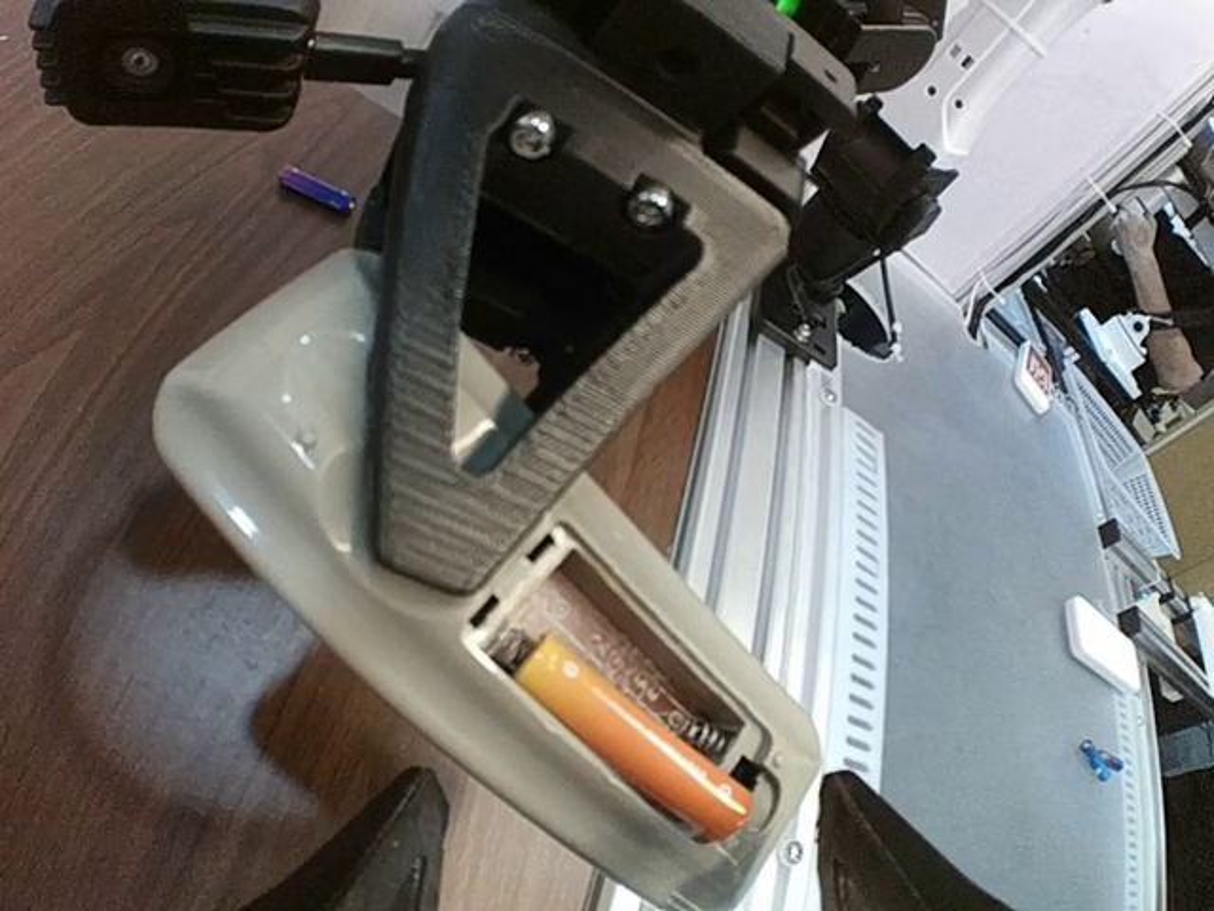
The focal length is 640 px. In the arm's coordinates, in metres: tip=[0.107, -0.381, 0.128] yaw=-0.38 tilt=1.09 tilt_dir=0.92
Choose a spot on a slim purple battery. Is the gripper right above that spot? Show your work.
Slim purple battery: at (293, 179)
Spot straight below the gripper: (630, 805)
Offset right in the picture ≈ -0.137 m
Offset up in the picture ≈ 0.266 m
Picture right, in the arm's axes = (cos(yaw), sin(yaw)) = (cos(-0.38), sin(-0.38)) = (0.929, -0.371)
Picture up, in the arm's axes = (-sin(yaw), cos(yaw)) = (0.371, 0.929)
Move = offset right × picture right + offset up × picture up = -0.137 × (0.929, -0.371) + 0.266 × (0.371, 0.929) = (-0.029, 0.298) m
Target = tip + move = (0.107, -0.381) + (-0.029, 0.298) = (0.078, -0.083) m
Length of the move = √((-0.029)² + 0.298²) = 0.299 m
Lined up (within 0.02 m)? 0.299 ≥ 0.02, so no
